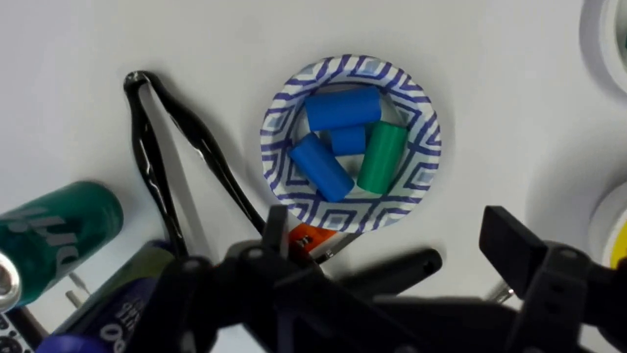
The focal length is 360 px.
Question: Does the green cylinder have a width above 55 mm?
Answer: no

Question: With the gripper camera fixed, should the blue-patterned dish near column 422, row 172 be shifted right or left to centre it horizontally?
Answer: left

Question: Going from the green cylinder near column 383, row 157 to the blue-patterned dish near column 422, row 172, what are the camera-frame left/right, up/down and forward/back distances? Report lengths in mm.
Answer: right: 33 mm / down: 13 mm / back: 0 mm

